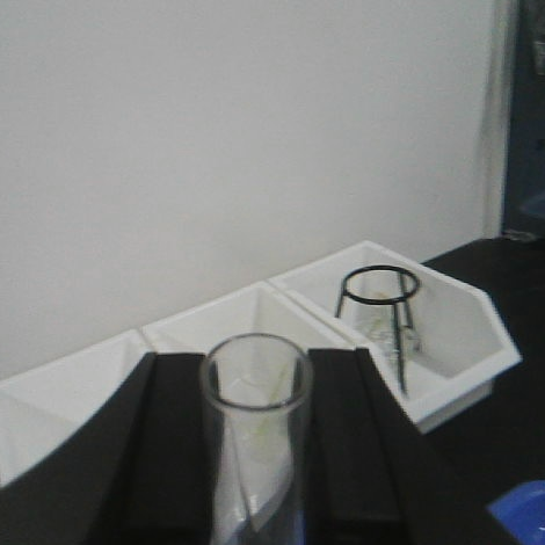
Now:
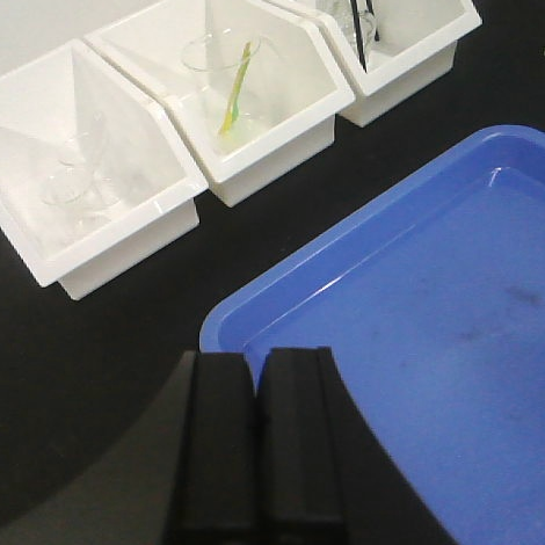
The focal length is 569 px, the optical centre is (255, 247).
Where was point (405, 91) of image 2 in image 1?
[445, 415]
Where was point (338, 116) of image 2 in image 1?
hidden
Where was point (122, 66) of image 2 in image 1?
hidden
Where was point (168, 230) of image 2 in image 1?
out of view
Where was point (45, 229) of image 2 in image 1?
hidden
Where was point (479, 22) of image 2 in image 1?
[517, 359]
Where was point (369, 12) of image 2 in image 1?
[409, 327]
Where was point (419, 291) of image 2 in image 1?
out of view
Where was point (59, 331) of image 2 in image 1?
out of view
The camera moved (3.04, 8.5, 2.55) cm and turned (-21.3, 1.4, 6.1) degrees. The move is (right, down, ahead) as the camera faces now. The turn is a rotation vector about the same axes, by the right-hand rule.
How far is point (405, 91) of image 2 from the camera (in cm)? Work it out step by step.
In image 1: (445, 415)
Lens distortion: small
With the camera's turn undone = (445, 415) rotated by (21.3, -1.4, -6.1) degrees = (429, 179)
Shift in y = 179 - 91 = 88 px
Pixels from centre = 179 - 247 = -68 px
Depth = (focal length * move down - pixels from centre * move ahead) / shift = (569 * 8.5 - (-68) * 2.55) / 88 = (4836.5 - (-173.4)) / 88 = 5009.9 / 88 = 56.9 cm
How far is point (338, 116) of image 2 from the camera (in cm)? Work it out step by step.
In image 1: hidden, so can't triangulate
Depth: about 59.1 cm
